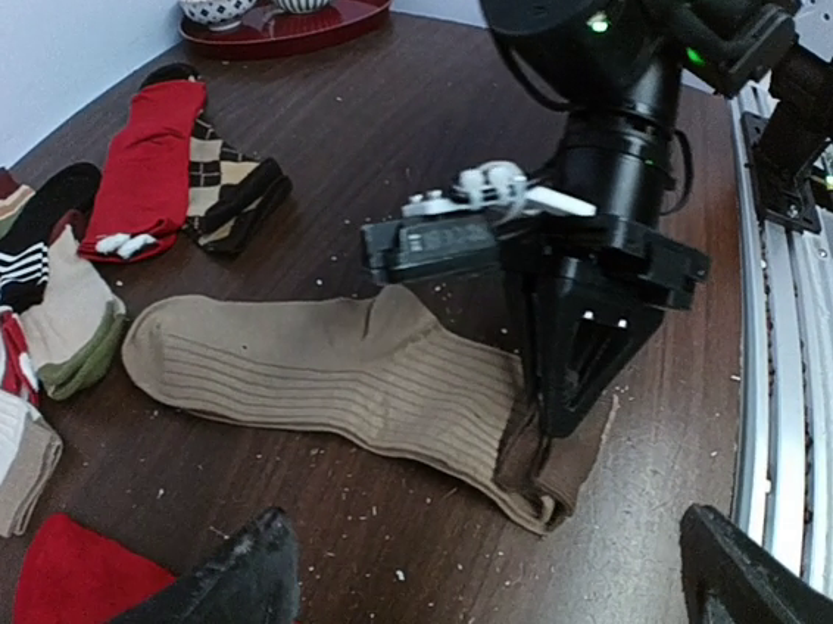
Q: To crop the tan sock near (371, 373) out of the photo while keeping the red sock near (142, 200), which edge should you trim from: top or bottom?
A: bottom
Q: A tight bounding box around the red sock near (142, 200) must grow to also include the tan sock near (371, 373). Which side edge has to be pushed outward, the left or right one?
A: right
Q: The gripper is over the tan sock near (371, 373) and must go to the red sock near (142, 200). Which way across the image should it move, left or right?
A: left
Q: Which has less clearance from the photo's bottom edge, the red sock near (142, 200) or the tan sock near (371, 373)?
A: the tan sock
